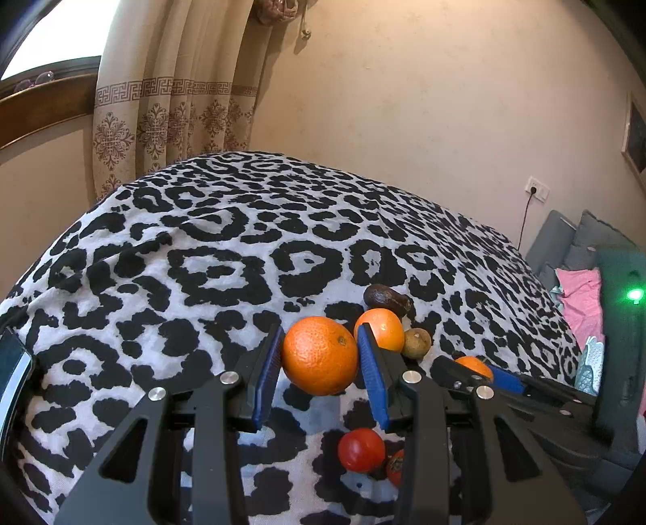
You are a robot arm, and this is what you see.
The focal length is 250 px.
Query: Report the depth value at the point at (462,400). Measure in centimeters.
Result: Approximately 6.7 cm
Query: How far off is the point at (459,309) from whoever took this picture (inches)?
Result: Approximately 9.6 in
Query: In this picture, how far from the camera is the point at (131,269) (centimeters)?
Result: Approximately 16.8 cm
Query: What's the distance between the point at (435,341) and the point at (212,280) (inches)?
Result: Approximately 8.1 in
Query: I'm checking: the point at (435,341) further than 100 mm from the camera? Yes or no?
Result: Yes
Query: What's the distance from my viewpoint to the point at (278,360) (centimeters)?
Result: Approximately 10.4 cm
